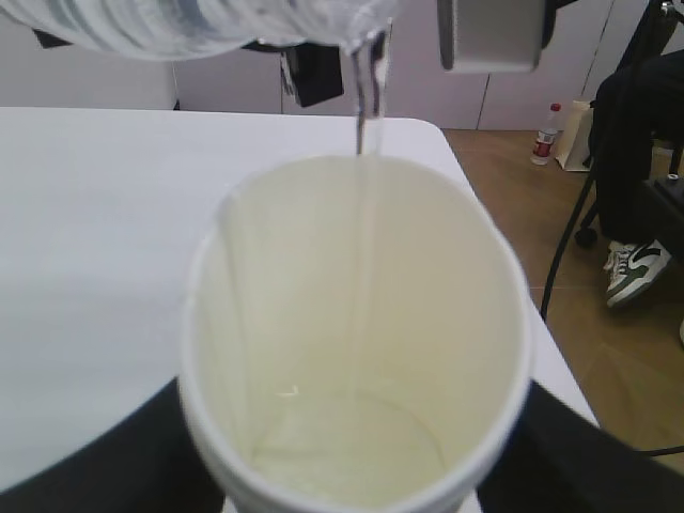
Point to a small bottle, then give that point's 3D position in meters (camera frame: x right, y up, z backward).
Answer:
(547, 131), at (0.843, 0.440, -2.171)

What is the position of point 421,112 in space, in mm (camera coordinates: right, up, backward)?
(342, 544, -2266)

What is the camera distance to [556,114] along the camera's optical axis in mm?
2196

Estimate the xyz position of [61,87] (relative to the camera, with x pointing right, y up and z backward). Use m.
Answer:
(-0.537, 0.291, -1.016)

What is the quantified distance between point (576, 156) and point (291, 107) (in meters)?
1.17

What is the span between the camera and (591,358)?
1.27 m

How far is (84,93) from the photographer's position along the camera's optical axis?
1.14 metres

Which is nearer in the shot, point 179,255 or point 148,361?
point 148,361

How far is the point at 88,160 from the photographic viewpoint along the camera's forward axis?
0.41m

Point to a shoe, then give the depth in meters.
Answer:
(637, 269), 1.429 meters

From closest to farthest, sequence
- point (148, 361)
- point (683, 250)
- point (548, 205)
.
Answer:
point (148, 361) < point (683, 250) < point (548, 205)

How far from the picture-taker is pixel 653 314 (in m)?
1.42

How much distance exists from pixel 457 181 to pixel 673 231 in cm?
14.7

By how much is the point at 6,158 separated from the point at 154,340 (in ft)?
0.78

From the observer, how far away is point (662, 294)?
148.4cm

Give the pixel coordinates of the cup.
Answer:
(353, 353)

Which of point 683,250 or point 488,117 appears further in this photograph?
point 488,117

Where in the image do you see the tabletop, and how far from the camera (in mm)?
[95, 247], 327 mm

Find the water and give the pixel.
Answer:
(369, 107)

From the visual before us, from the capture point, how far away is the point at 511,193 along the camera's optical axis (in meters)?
1.91

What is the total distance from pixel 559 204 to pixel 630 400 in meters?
0.85

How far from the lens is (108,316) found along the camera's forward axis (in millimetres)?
280
